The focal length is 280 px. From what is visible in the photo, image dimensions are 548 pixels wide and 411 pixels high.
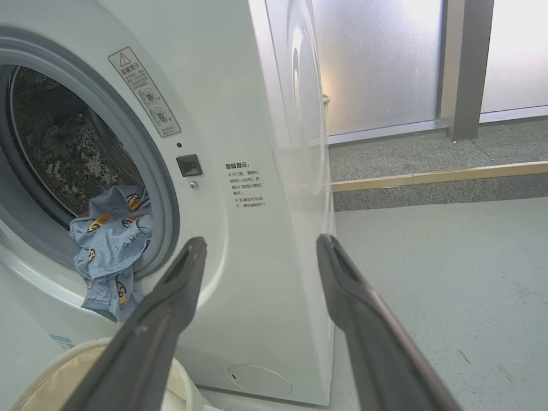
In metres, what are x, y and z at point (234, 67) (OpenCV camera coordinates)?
(-0.031, -0.110, 0.221)

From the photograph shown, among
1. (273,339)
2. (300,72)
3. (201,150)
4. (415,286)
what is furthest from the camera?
(415,286)

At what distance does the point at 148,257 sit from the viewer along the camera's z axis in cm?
39.1

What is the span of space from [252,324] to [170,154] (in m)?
0.25

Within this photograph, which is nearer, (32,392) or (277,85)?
(277,85)

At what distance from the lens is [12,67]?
34.3 cm

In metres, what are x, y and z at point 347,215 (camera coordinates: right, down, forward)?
(0.259, 0.036, 1.019)

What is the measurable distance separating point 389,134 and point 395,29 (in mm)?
378

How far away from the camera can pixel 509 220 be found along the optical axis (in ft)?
2.75

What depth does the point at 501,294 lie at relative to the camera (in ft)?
2.11

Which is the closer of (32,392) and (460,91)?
(32,392)

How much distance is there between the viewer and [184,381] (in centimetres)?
38.6

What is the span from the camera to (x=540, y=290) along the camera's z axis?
2.064ft

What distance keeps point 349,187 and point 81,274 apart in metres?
0.82

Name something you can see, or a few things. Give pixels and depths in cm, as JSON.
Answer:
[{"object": "clothes", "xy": [112, 245], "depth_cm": 39.5}]

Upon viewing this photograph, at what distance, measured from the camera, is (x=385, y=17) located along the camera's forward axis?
3.309ft

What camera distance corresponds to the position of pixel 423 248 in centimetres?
81.3

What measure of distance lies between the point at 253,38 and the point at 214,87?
1.96 inches
